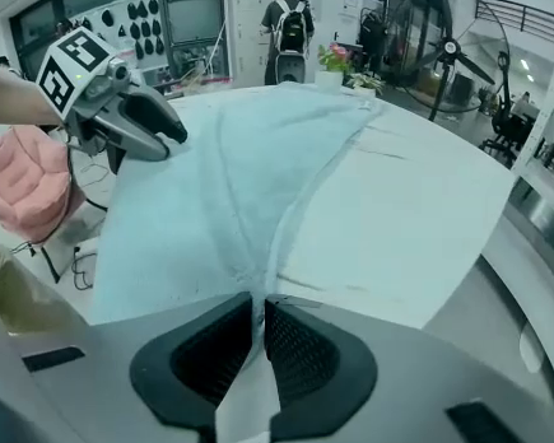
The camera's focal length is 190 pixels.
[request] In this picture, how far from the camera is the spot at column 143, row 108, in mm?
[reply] The spot at column 143, row 108 sits about 206 mm away.
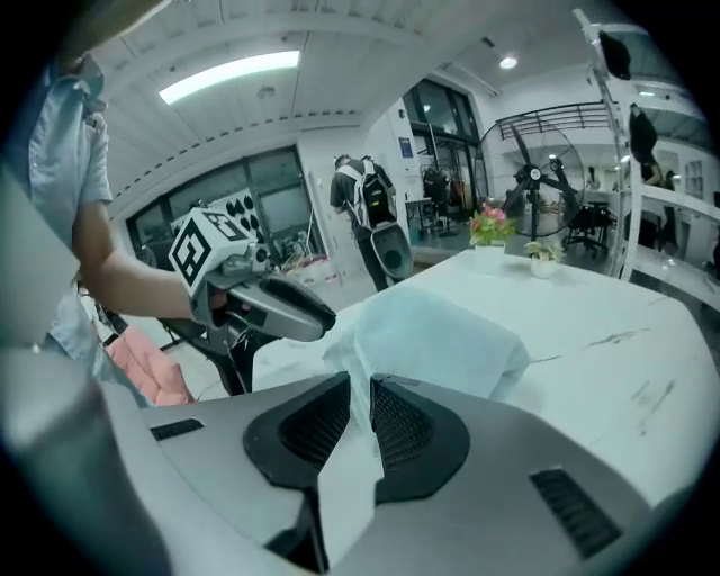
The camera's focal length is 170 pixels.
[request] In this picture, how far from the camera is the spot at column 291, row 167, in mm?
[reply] The spot at column 291, row 167 sits about 2497 mm away.
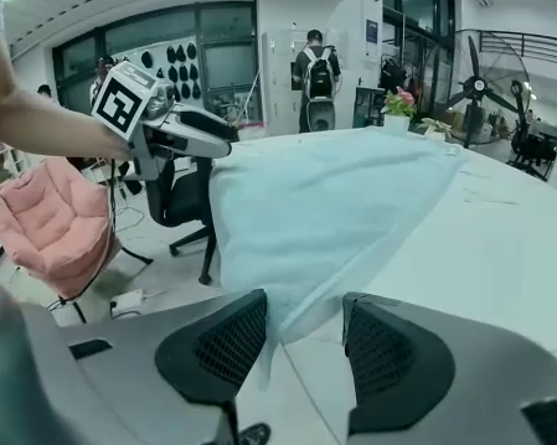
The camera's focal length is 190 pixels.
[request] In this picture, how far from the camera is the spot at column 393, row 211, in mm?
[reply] The spot at column 393, row 211 sits about 180 mm away.
